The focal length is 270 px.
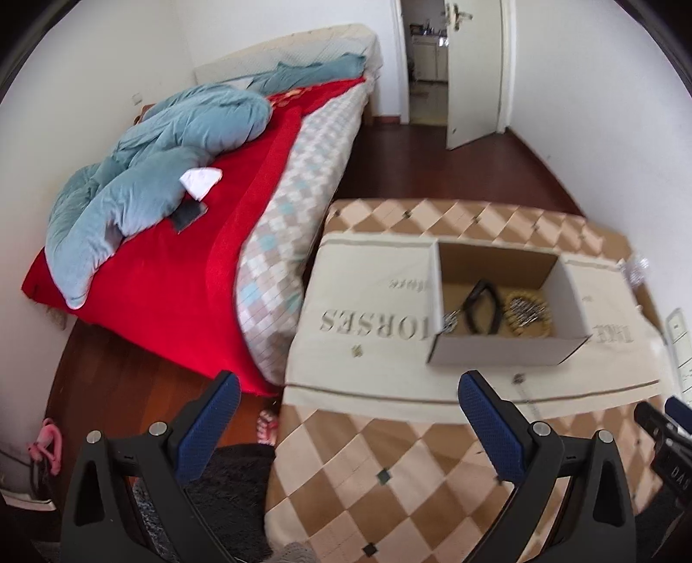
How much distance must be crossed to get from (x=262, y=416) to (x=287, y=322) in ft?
1.39

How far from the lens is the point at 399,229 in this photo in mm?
418

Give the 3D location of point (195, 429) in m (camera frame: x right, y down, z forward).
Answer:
(-0.048, 0.046, 0.065)

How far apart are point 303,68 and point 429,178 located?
1.29m

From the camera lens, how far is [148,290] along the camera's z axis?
394 millimetres

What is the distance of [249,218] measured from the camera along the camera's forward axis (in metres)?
0.42

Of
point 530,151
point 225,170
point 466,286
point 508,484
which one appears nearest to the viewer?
point 508,484

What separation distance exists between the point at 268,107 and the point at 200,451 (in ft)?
2.68

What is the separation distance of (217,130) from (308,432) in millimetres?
723

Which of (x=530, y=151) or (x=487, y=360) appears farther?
(x=530, y=151)

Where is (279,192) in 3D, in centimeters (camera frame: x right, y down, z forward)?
(-13.0, -17.5, 49.5)

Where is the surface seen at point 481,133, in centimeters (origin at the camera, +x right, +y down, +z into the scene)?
(107.0, -119.0, 168.7)

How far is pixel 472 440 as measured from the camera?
21.2 centimetres

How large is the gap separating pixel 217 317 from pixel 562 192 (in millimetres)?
1758

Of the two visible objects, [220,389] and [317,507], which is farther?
[317,507]

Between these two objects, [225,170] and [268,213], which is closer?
[268,213]

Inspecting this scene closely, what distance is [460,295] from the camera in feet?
1.06

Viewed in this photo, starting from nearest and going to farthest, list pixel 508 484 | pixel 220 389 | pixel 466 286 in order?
pixel 220 389
pixel 508 484
pixel 466 286

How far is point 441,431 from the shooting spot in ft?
0.74

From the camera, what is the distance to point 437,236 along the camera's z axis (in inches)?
15.68

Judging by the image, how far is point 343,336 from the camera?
0.31 m

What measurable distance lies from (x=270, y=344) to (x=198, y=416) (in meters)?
0.34

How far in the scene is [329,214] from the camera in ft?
1.55
